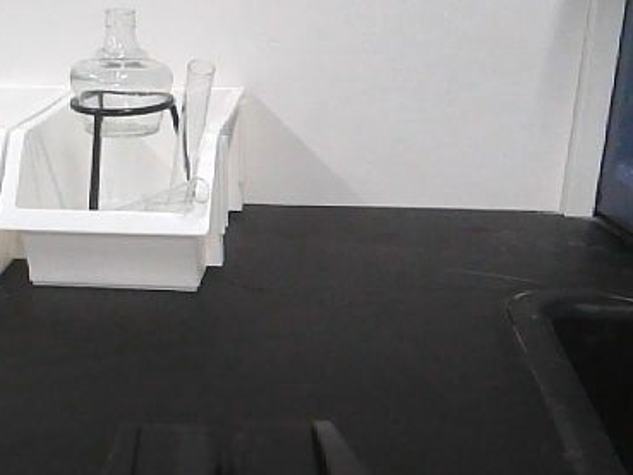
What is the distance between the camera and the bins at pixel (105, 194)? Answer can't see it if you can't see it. approximately 626 mm
